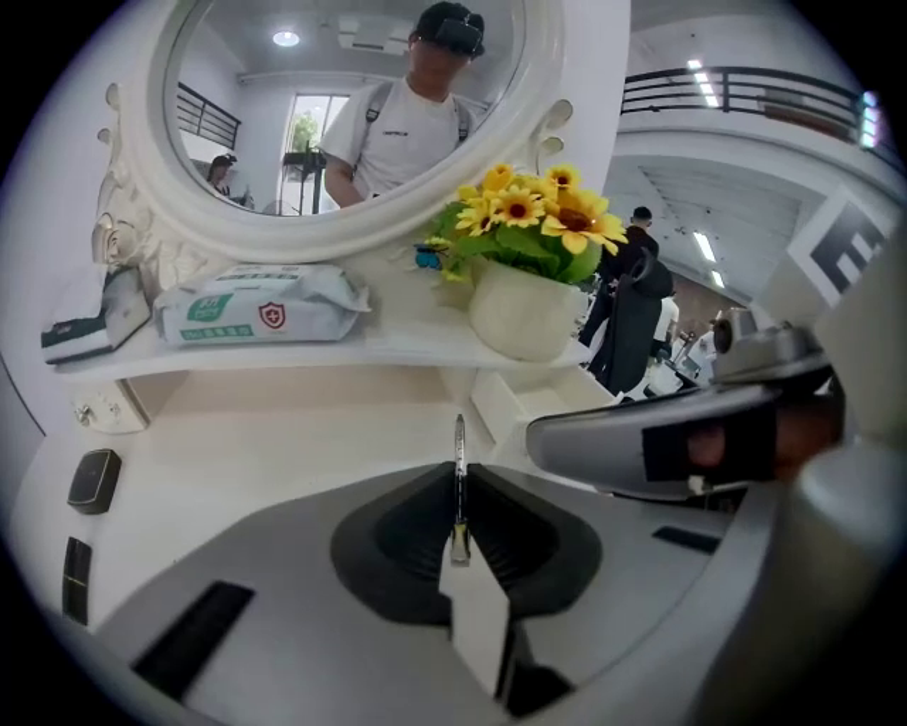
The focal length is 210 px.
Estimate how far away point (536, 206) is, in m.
0.125
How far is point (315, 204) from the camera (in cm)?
18.3
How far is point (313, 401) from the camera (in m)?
0.214
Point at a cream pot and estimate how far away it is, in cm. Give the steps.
Pixel: (522, 306)
Opposite edges: (508, 357), (533, 276)
Size in pixels = √((533 − 508)² + (357 − 276)²) = 85 px
Physical size ≈ 7.7 cm
Distance from the camera = focal length × physical size / size in pixels = 210 × 7.7 / 85 = 19.0 cm
